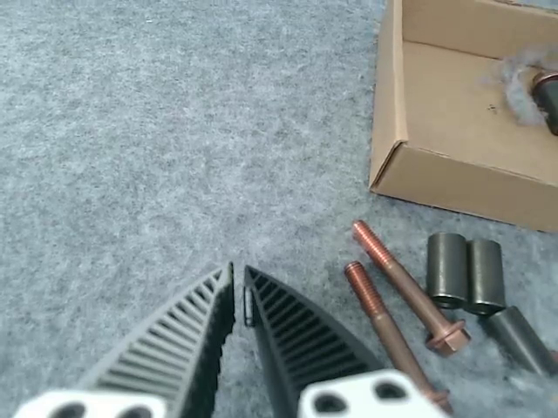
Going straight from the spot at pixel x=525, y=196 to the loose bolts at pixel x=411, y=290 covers 7 centimetres.
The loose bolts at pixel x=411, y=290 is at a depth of 18 centimetres.
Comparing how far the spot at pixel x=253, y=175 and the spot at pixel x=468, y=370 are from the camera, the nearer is the spot at pixel x=468, y=370.
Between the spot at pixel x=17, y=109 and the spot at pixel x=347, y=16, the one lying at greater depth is the spot at pixel x=347, y=16.
